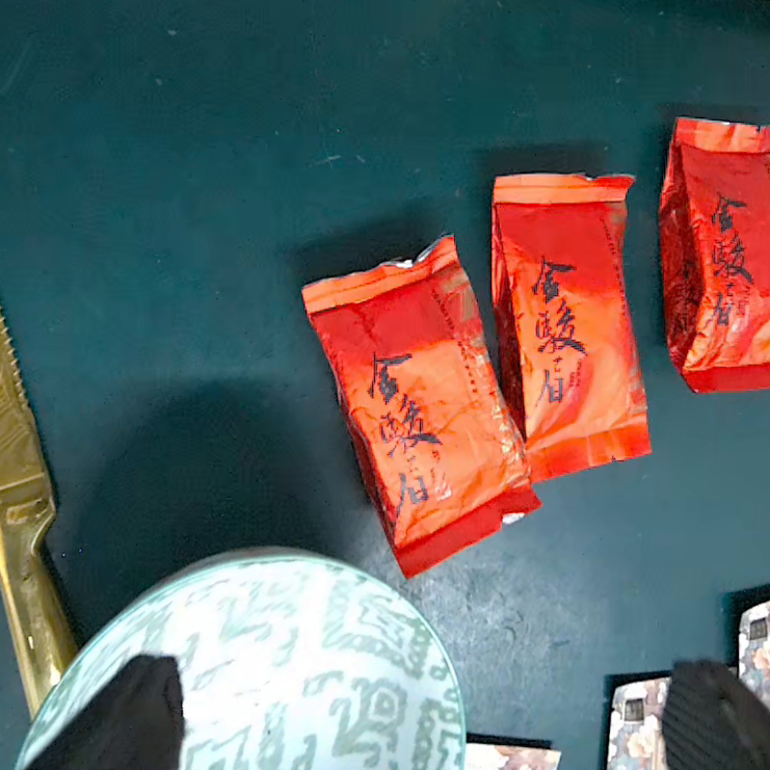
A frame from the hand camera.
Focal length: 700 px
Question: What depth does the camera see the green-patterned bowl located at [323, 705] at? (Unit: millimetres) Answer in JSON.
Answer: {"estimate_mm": 233}

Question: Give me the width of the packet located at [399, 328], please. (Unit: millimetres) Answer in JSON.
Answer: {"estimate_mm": 50}

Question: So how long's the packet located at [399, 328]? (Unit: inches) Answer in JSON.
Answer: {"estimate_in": 3.6}

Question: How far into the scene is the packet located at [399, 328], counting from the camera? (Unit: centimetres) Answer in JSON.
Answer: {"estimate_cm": 22.6}

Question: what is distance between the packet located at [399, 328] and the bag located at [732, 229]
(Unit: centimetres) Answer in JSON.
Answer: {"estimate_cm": 13.7}

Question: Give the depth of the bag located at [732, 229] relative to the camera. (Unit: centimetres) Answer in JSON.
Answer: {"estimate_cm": 26.8}

